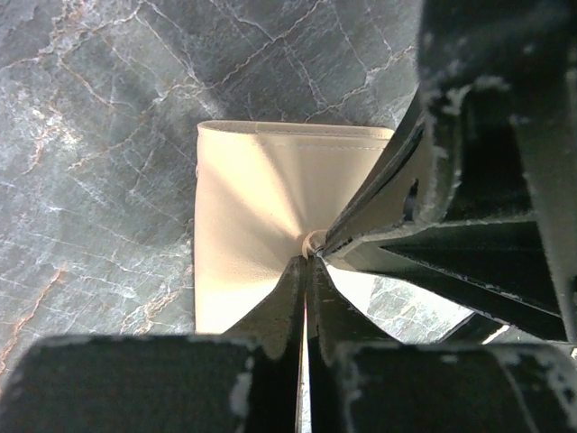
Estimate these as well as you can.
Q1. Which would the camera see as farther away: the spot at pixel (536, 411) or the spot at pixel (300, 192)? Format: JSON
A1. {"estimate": "spot at pixel (300, 192)"}

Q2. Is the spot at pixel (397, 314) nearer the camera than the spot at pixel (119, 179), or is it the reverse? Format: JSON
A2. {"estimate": "spot at pixel (119, 179)"}

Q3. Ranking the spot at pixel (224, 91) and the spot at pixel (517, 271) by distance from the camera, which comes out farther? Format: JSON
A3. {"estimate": "spot at pixel (224, 91)"}

